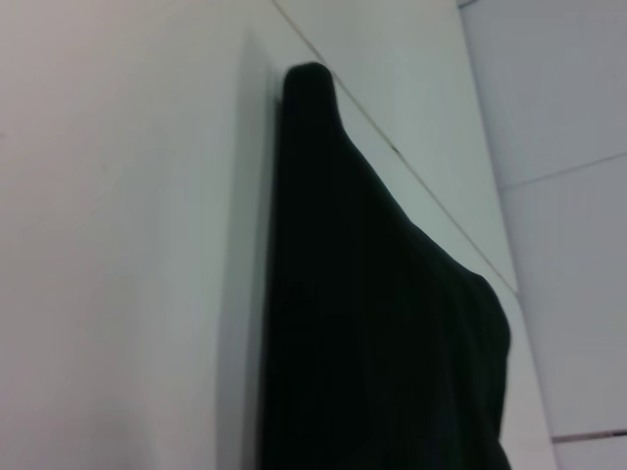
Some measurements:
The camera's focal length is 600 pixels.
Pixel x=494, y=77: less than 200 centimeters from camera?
yes
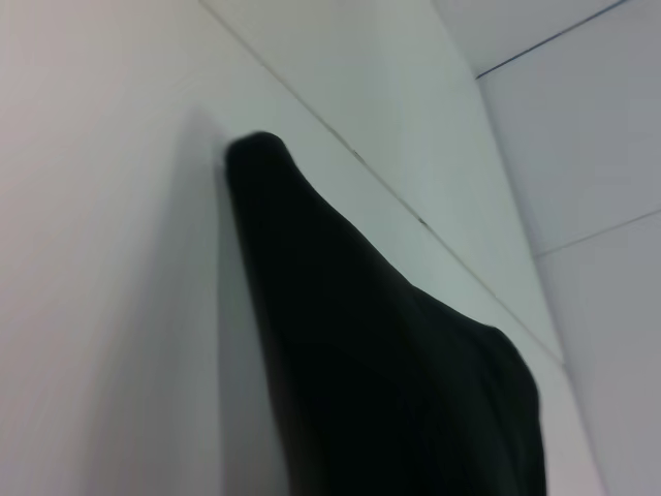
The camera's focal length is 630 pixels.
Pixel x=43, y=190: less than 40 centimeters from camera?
yes
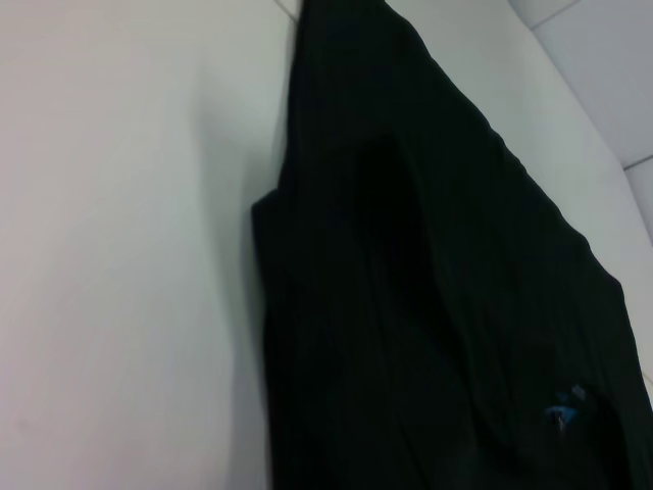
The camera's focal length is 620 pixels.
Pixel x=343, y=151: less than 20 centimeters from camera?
no
